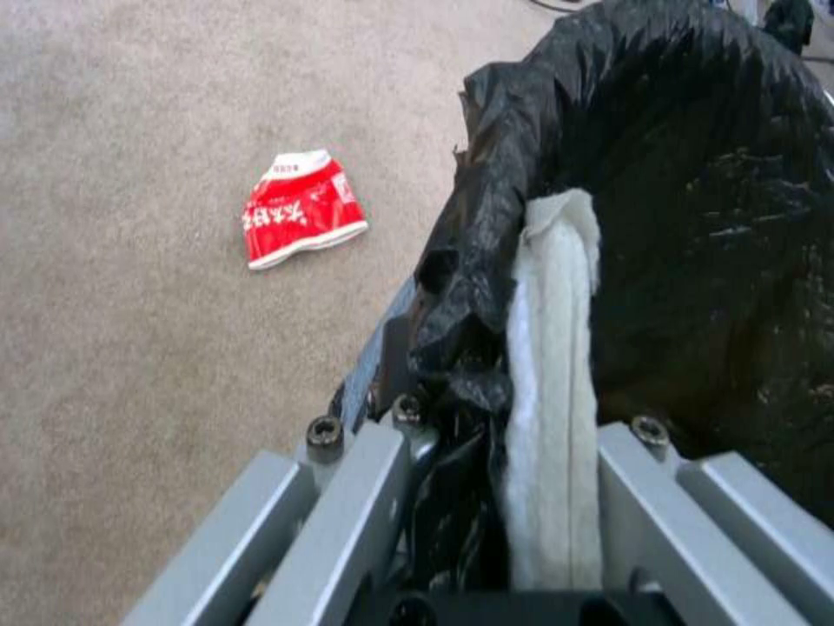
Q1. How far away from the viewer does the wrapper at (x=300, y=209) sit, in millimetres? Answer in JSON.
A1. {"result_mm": 549}

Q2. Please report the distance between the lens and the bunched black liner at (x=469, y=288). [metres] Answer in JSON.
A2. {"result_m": 0.091}

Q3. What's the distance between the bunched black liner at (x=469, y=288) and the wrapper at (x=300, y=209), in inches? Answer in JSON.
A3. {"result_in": 19.5}

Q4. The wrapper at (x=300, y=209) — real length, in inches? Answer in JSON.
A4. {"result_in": 5.7}

